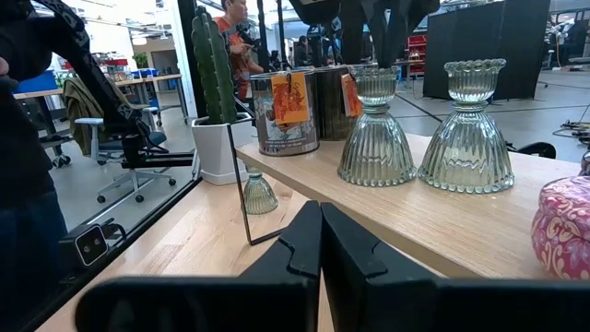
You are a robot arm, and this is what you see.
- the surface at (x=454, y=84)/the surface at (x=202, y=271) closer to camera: surface at (x=454, y=84)
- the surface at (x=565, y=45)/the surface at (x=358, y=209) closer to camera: surface at (x=358, y=209)
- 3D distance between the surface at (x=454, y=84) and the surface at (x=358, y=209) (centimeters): 12
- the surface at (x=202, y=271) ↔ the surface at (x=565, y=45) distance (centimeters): 709
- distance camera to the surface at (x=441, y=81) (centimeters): 508
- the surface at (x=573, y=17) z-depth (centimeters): 497
